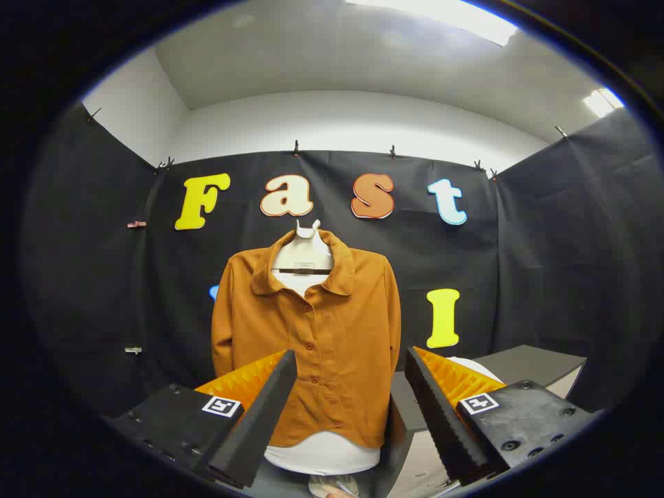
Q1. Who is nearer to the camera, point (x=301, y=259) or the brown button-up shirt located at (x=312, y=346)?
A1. the brown button-up shirt located at (x=312, y=346)

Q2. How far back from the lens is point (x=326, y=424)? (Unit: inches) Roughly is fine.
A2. approximately 15 inches

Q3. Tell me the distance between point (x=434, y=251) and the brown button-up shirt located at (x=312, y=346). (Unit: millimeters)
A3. approximately 774 millimeters

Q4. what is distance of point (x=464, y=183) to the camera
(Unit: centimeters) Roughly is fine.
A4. approximately 108 centimeters

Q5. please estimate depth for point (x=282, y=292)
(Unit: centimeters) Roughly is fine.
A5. approximately 48 centimeters

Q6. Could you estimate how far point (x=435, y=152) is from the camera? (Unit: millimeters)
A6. approximately 1200 millimeters

